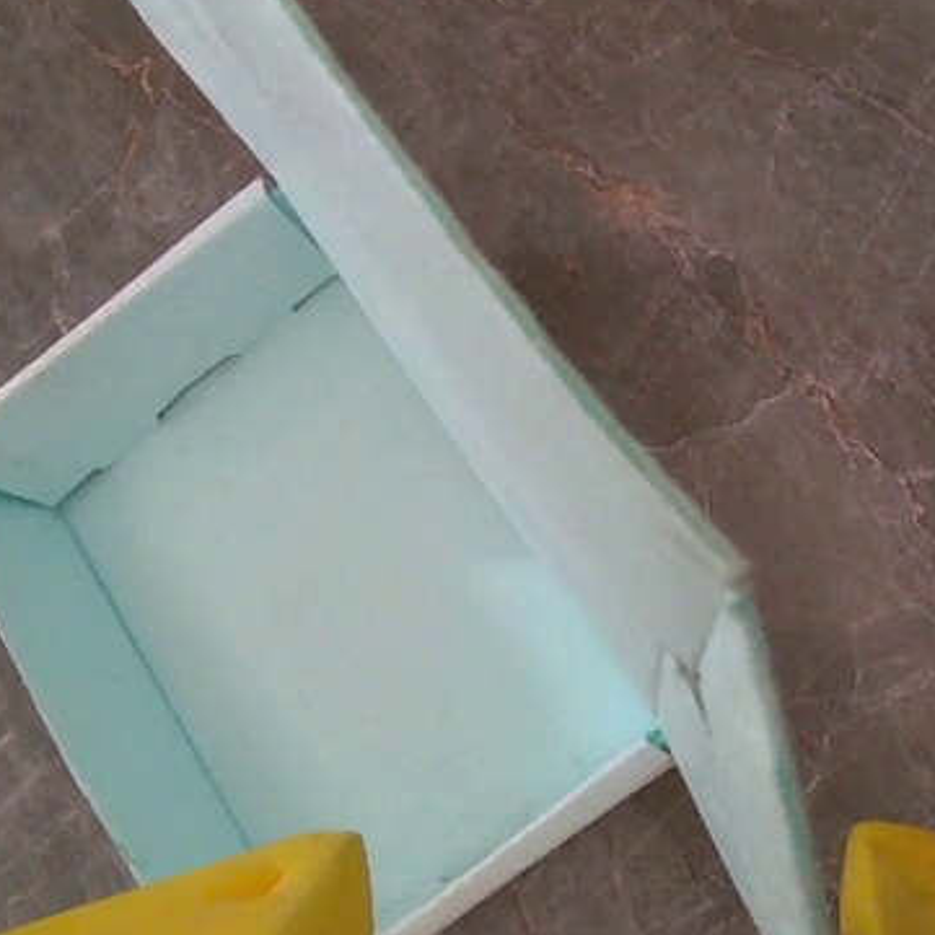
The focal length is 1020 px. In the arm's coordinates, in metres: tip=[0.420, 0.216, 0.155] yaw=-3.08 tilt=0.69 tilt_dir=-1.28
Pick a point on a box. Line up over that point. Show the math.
Box: pixel (319, 555)
Going straight down, the gripper lands at: (710, 780)
Gap right in the picture ~ -0.094 m
Gap up in the picture ~ 0.052 m
Picture right, in the arm's axes = (cos(yaw), sin(yaw)) = (cos(-3.08), sin(-3.08)) = (-0.998, -0.062)
Picture up, in the arm's axes = (-sin(yaw), cos(yaw)) = (0.062, -0.998)
Move = gap right * picture right + gap up * picture up = -0.094 * (-0.998, -0.062) + 0.052 * (0.062, -0.998) = (0.097, -0.046) m
Target = tip + move = (0.420, 0.216) + (0.097, -0.046) = (0.517, 0.170) m
Length of the move = sqrt(0.097**2 + (-0.046)**2) = 0.107 m
Lined up to begin with (within 0.02 m)? 0.107 >= 0.02, so no
